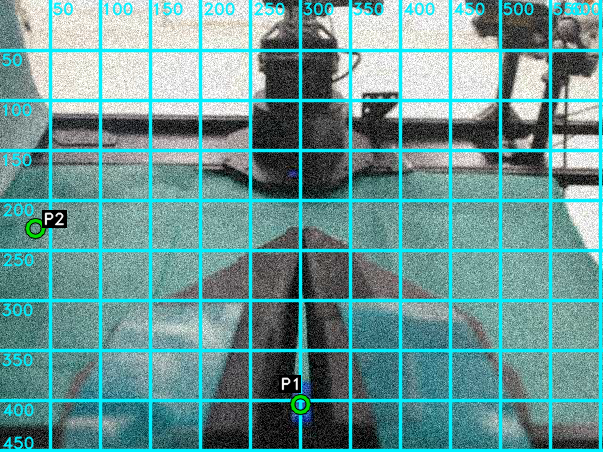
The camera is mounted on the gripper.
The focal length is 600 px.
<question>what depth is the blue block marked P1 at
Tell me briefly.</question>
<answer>About 16.7 inches from the camera.</answer>
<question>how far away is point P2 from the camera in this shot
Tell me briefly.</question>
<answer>27.1 inches from the camera.</answer>
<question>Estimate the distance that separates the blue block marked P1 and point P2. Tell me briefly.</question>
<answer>16.4 inches</answer>
